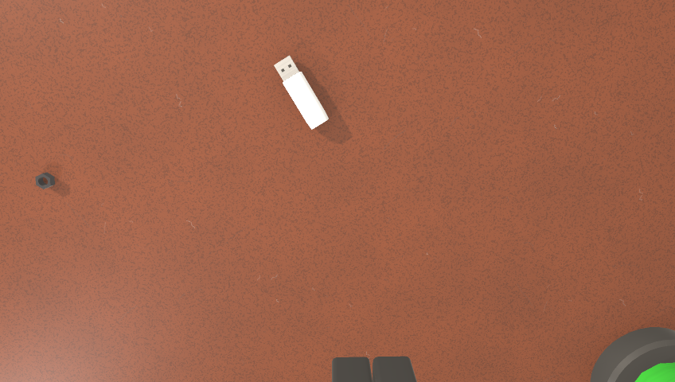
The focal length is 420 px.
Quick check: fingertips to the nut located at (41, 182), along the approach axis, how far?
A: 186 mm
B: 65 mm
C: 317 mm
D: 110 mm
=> A
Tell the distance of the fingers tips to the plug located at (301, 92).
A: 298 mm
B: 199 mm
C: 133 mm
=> B
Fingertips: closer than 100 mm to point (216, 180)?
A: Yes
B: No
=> B
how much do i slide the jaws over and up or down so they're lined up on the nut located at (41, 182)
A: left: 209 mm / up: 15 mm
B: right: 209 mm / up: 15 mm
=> A
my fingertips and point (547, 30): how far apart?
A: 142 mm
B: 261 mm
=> B
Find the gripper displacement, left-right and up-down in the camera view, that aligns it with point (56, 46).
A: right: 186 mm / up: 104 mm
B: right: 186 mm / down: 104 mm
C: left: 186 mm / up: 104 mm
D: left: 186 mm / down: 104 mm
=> C
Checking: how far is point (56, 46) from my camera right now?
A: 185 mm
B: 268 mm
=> B
